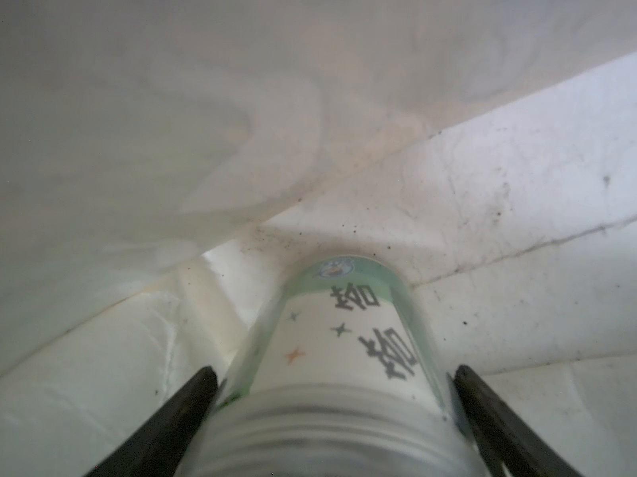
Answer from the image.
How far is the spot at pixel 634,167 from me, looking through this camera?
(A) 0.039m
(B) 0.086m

B

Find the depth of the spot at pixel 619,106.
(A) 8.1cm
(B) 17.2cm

A

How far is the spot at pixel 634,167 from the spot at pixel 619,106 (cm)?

2.1cm

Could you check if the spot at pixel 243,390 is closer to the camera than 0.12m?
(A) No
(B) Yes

B

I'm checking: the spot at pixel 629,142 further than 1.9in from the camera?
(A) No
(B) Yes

B

